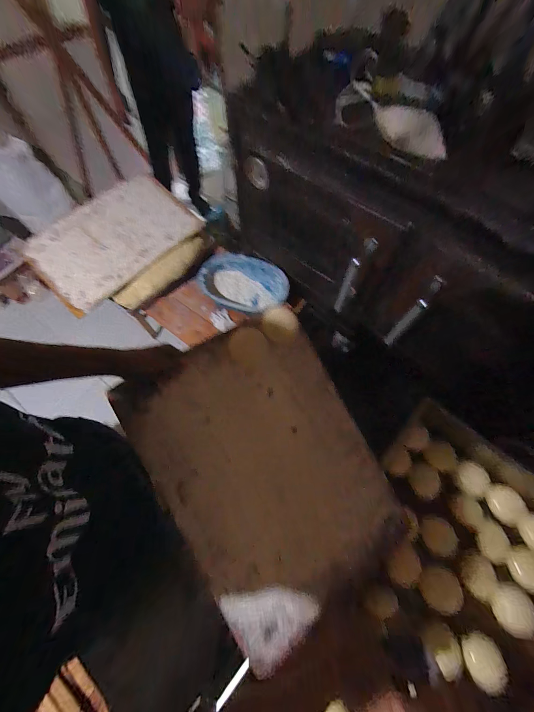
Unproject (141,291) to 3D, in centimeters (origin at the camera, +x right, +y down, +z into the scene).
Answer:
(-49.3, -24.6, 103.5)

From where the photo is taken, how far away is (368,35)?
73.4 centimetres

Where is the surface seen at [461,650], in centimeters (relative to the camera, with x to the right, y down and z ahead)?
(41.0, 62.5, 51.0)

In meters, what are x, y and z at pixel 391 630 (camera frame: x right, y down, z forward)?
(0.260, 0.574, 0.506)

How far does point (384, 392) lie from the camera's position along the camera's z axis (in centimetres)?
93.1

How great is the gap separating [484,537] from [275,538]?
538 mm

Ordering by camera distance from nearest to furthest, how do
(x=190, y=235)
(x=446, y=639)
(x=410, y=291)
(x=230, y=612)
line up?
(x=230, y=612) → (x=446, y=639) → (x=410, y=291) → (x=190, y=235)

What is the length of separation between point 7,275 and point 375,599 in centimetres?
236.4

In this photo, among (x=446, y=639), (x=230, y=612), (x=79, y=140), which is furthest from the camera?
(x=79, y=140)

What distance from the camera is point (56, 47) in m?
1.43

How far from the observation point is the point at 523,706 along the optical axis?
0.48 metres

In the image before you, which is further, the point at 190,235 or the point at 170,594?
the point at 190,235

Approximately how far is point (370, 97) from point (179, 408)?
2.700 feet

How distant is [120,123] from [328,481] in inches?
81.99

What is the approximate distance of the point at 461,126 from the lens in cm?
61.7

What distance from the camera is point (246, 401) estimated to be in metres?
0.55

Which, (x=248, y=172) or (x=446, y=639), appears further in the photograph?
(x=248, y=172)

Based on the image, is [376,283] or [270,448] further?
[376,283]

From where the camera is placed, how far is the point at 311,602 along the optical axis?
0.49 meters

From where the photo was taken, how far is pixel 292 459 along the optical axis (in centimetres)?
55.3

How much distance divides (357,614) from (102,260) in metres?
1.33

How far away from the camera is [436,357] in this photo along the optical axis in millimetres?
812

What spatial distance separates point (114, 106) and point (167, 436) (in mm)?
1870
